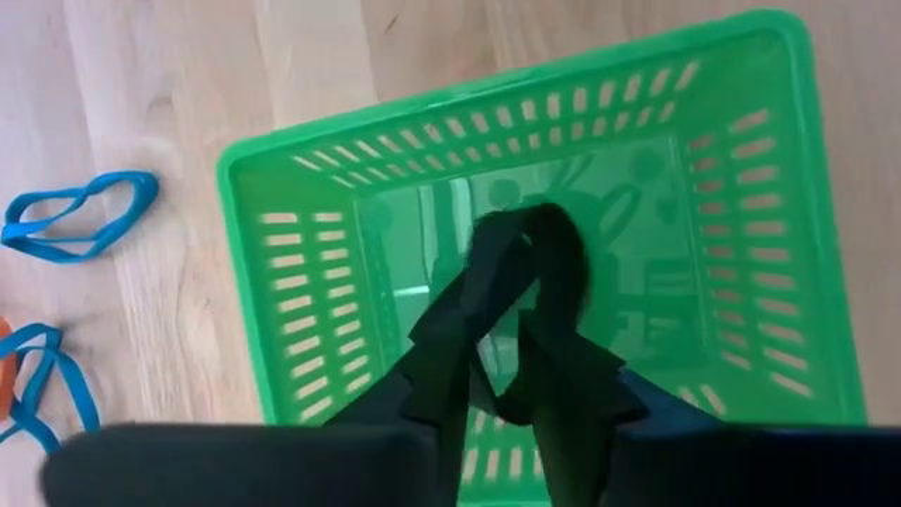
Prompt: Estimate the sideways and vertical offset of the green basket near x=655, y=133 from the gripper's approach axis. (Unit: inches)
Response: 2.3in right, 1.7in up

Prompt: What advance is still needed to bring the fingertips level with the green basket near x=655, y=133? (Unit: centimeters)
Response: 6.4cm

